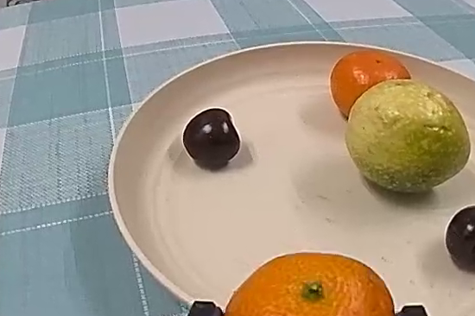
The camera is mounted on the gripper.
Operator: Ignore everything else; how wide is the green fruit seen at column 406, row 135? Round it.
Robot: 5 cm
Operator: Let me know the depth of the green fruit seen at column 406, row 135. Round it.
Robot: 23 cm
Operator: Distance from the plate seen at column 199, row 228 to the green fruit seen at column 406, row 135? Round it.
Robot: 10 cm
